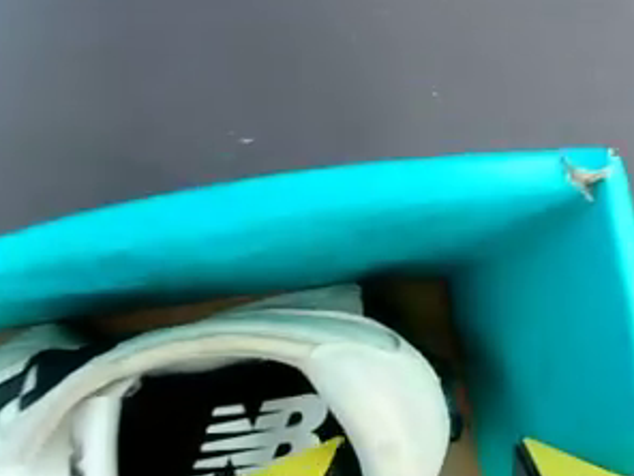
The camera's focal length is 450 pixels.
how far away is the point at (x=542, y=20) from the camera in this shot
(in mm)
233 millimeters.
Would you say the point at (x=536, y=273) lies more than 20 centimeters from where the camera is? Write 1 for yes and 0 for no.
0
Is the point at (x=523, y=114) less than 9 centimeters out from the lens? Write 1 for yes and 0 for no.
0
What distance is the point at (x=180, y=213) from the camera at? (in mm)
78 millimeters.
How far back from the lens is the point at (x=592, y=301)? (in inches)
3.3 inches.
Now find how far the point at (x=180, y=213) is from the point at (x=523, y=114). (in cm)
20.8 centimeters.
